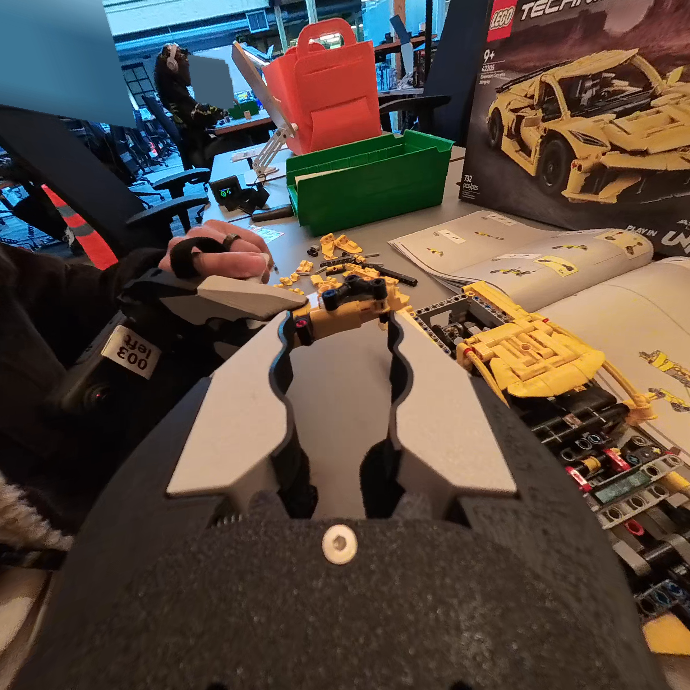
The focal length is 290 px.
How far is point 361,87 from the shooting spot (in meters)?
0.882

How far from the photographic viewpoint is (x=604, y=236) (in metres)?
0.332

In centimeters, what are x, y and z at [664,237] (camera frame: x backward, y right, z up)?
(-33.4, 36.8, 12.4)

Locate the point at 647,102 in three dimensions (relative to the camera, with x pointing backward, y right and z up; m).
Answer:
(-0.306, 0.319, 0.256)

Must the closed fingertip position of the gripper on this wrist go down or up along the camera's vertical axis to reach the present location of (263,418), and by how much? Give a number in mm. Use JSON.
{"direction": "down", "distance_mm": 35}

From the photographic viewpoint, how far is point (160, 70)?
215.6cm

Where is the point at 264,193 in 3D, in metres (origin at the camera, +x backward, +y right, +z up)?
(-0.701, -0.195, 0.367)

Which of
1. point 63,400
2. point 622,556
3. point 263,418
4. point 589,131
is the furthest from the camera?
point 589,131

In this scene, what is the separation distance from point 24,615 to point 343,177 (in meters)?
0.577

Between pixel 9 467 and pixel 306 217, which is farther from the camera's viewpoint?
pixel 306 217

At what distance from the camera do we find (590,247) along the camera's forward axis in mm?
319

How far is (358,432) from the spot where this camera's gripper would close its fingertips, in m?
0.127

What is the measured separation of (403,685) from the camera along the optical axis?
0.120 ft

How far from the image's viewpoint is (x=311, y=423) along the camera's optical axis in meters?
0.257

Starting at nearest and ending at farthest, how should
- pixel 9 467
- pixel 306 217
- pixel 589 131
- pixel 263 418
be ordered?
pixel 263 418 < pixel 9 467 < pixel 589 131 < pixel 306 217

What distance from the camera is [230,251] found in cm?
22.7

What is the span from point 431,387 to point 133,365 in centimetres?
22.9

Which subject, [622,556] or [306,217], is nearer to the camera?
[622,556]

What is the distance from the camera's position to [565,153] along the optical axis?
1.268 feet

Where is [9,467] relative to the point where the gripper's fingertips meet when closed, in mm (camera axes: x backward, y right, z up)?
(-44, -226, -98)

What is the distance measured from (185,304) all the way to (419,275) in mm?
309

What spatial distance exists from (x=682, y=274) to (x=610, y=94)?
223 millimetres

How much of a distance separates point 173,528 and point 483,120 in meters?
0.625

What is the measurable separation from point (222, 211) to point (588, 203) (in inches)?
30.66

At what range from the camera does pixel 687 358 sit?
233mm

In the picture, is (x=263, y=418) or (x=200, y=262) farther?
(x=200, y=262)

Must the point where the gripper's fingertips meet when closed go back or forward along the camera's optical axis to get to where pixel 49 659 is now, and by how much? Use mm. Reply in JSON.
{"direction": "back", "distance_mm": 111}
